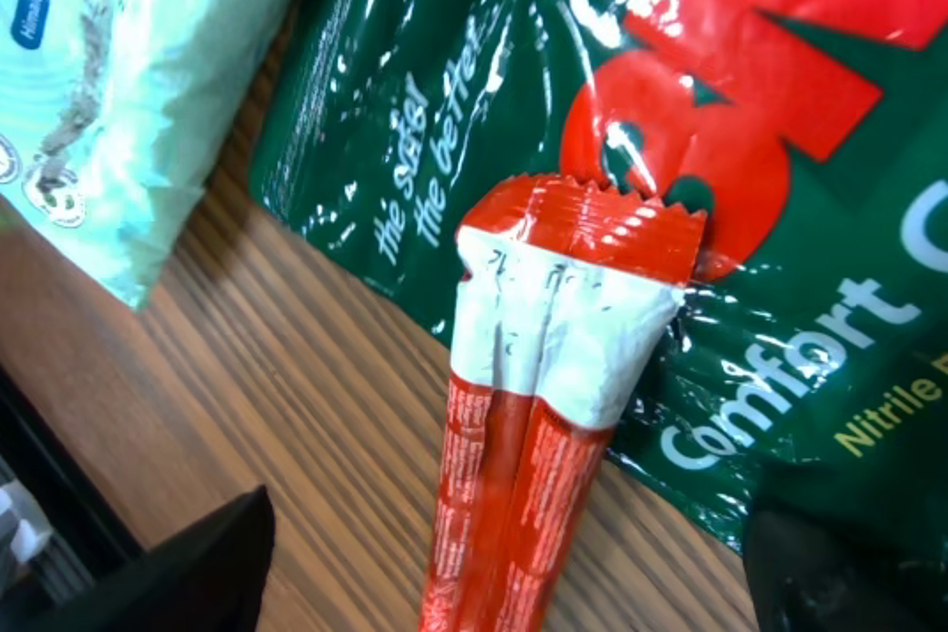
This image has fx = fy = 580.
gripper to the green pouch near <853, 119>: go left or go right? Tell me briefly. The green pouch near <853, 119> lies to the gripper's right.
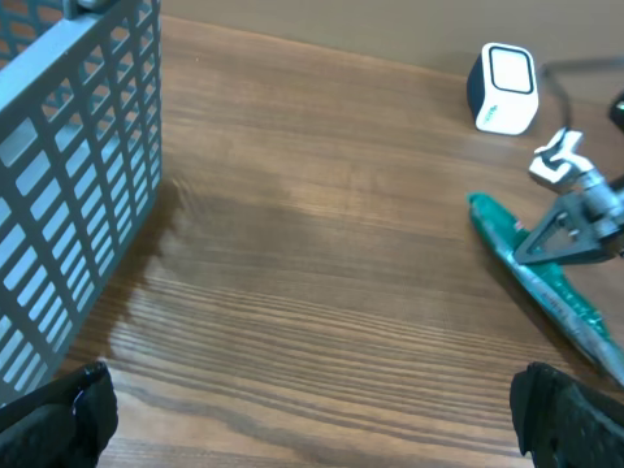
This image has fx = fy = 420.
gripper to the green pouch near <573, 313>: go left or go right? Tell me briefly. The green pouch near <573, 313> lies to the gripper's right.
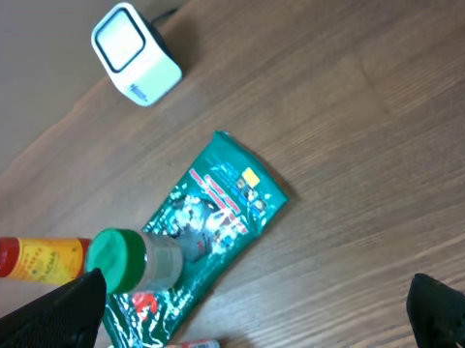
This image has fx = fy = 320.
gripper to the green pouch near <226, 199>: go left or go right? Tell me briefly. The green pouch near <226, 199> lies to the gripper's left.
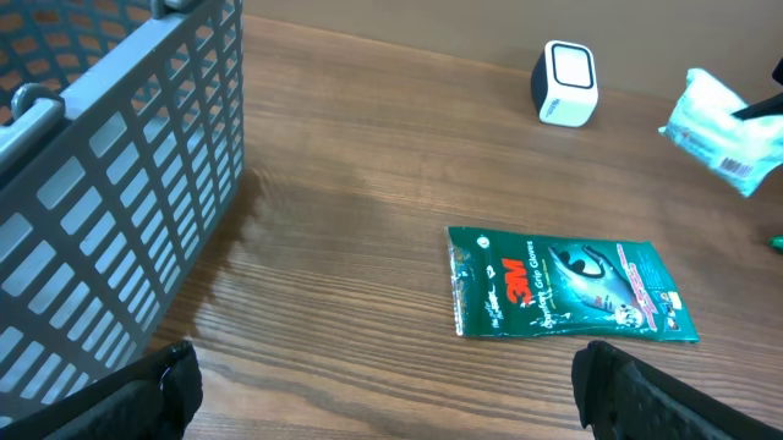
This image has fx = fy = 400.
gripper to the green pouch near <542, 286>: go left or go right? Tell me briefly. The green pouch near <542, 286> lies to the gripper's right.
